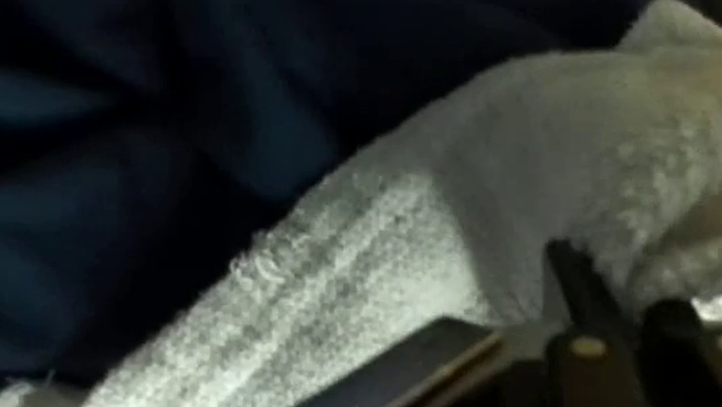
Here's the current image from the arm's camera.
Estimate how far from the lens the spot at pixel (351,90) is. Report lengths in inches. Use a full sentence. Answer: Relative to the camera, the spot at pixel (351,90) sits at a depth of 8.9in.
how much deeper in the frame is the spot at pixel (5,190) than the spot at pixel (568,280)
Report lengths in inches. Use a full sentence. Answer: The front-to-back separation from the spot at pixel (568,280) back to the spot at pixel (5,190) is 3.0in.
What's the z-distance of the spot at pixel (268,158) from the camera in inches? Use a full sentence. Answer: The spot at pixel (268,158) has a depth from the camera of 9.0in.
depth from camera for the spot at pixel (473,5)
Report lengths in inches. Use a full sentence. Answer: The z-distance from the camera to the spot at pixel (473,5) is 8.9in.
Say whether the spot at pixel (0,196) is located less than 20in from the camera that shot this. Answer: Yes.
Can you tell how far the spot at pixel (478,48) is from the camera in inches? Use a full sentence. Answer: Measured from the camera, the spot at pixel (478,48) is 8.8in away.
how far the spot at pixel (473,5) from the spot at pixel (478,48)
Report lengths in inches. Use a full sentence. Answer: A straight line from the spot at pixel (473,5) to the spot at pixel (478,48) would be 0.4in long.
